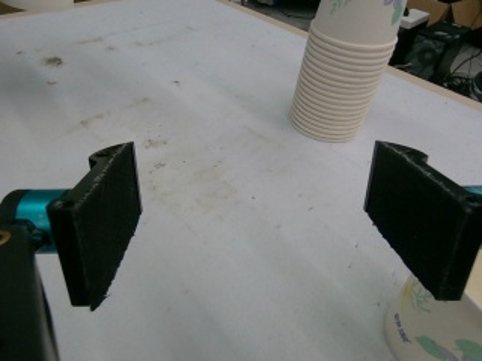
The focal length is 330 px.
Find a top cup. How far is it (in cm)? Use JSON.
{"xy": [357, 21], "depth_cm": 24.0}
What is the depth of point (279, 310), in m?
0.192
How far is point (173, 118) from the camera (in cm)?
32.6
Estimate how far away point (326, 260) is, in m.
0.219
